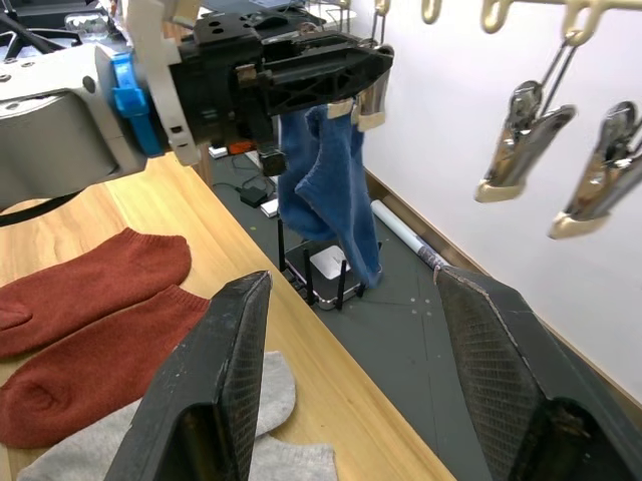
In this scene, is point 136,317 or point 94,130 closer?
point 94,130

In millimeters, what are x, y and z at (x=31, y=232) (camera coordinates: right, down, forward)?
(-312, -6, 411)

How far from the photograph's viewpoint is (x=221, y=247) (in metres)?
0.404

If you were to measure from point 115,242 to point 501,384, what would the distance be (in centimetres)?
40.8

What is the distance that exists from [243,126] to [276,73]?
33 mm

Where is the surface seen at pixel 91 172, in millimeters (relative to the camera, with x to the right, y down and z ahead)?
(-113, -32, 189)

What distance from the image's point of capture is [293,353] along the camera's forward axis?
0.321 m

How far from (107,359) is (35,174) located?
0.183 metres

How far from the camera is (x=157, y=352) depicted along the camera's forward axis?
1.019 ft

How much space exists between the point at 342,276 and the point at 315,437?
79.1 cm

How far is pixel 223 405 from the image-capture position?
0.060m

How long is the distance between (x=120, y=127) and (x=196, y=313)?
19.3 centimetres

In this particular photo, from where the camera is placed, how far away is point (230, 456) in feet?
0.211

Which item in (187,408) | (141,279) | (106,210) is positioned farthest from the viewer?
(106,210)

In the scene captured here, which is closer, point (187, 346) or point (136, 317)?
point (187, 346)

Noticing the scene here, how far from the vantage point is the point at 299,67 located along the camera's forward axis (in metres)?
0.192

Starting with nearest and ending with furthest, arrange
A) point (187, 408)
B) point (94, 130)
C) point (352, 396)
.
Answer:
point (187, 408) → point (94, 130) → point (352, 396)

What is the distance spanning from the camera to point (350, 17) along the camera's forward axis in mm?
1178

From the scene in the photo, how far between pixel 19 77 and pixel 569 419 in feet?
0.746

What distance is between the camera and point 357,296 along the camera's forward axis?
44.23 inches

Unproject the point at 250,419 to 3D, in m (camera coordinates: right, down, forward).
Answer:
(-0.014, 0.035, 0.075)

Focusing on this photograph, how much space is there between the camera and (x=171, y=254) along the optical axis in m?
0.386

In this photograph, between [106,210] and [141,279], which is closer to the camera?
[141,279]
